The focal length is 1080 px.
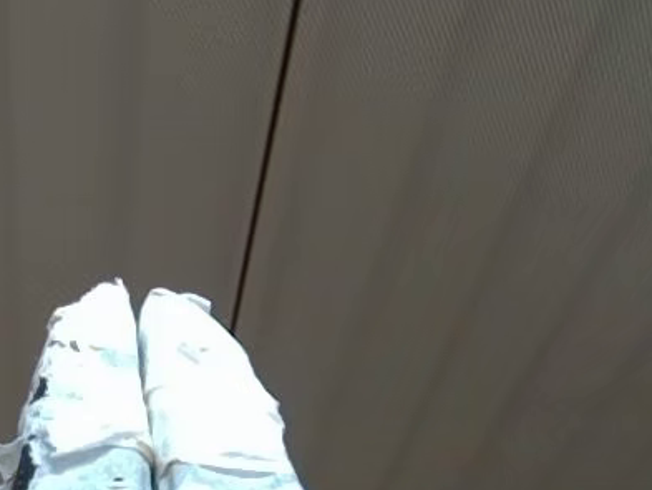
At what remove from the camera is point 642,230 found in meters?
0.491

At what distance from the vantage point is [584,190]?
46.7cm

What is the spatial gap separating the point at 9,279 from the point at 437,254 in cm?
18.2

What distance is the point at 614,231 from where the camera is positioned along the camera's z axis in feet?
1.609

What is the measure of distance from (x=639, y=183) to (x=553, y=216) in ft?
0.107

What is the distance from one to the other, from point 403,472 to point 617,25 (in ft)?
1.006

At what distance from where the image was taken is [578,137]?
1.454 ft

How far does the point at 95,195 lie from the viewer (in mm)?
424

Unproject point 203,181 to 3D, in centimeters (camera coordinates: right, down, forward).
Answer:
(-4.8, -2.5, 42.8)

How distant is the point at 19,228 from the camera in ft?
1.410

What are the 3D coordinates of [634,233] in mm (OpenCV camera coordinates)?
(122, -2, 492)

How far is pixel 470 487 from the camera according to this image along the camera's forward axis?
2.155 ft

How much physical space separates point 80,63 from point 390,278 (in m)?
0.179

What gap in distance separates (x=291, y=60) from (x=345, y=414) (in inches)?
9.46

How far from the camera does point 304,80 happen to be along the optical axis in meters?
0.399

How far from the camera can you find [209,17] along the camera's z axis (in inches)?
14.59

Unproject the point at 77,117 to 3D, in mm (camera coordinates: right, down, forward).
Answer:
(-89, -47, 392)
